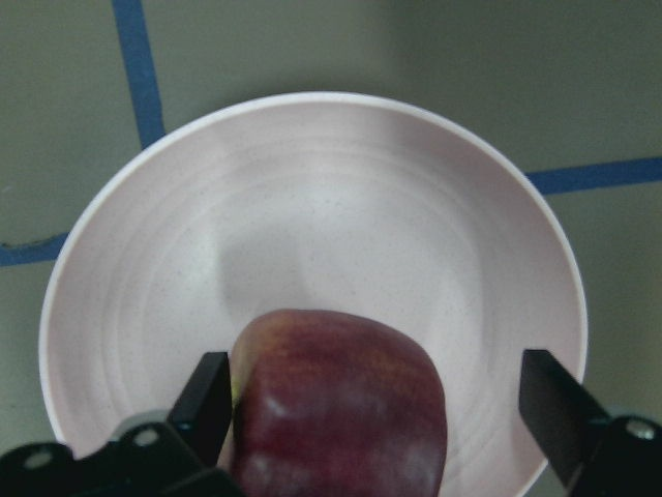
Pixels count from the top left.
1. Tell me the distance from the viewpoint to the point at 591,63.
183 mm.
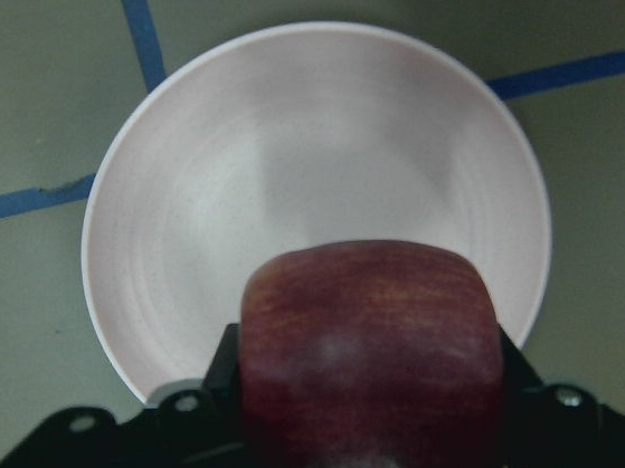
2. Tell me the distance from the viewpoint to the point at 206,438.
97 mm.
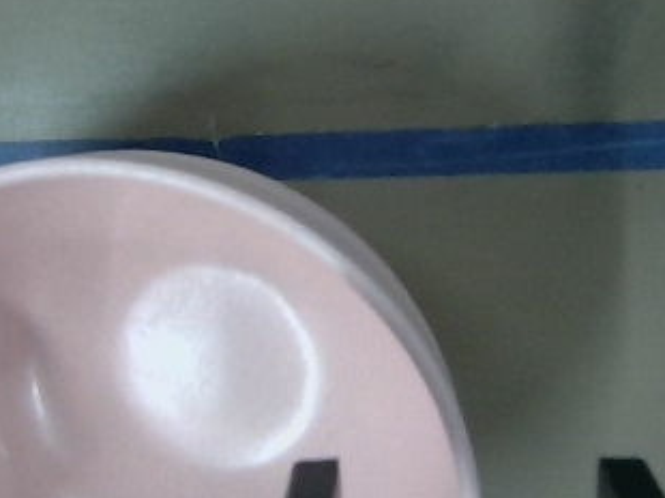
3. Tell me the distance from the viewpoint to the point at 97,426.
229 mm.
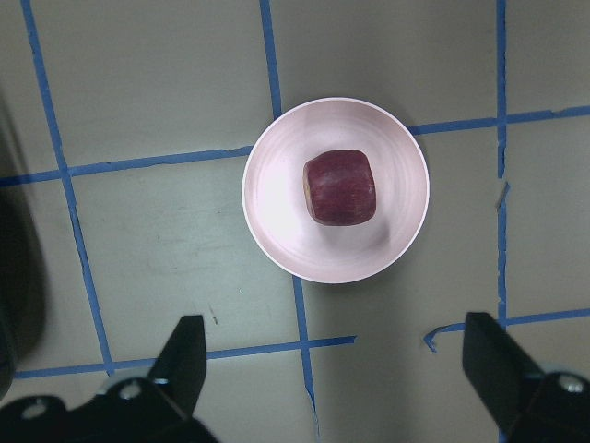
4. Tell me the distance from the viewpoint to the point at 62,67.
436 mm.
